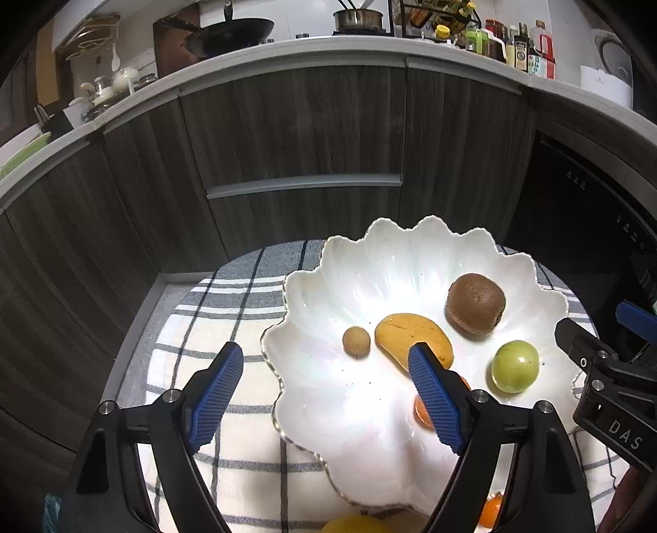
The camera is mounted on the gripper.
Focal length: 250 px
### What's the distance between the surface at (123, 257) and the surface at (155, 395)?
Close to 811 mm.

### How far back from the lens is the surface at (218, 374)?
84 mm.

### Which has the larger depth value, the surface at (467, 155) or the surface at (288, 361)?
I'd go with the surface at (467, 155).

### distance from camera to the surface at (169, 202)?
The depth is 714 mm.

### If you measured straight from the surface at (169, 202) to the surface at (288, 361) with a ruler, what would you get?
791 mm

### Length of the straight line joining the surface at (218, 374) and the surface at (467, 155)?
Looks like 772 mm.

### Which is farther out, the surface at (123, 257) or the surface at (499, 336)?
Looks like the surface at (123, 257).

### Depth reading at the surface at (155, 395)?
Estimated at 206 mm.

